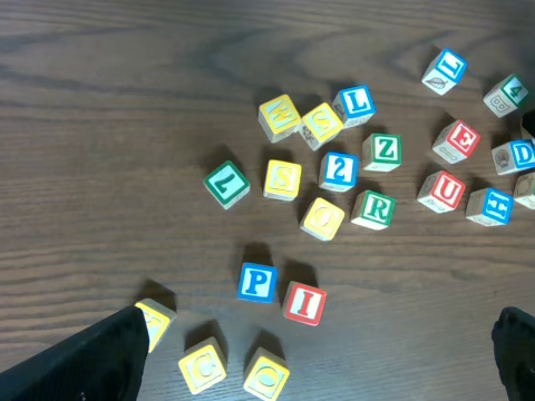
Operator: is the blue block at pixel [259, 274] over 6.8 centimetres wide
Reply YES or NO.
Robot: NO
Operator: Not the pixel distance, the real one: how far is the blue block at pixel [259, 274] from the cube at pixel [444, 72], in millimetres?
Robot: Around 278 millimetres
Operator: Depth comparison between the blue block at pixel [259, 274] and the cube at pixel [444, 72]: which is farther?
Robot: The cube
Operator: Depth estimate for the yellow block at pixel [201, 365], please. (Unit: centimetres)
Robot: Around 29.1 centimetres
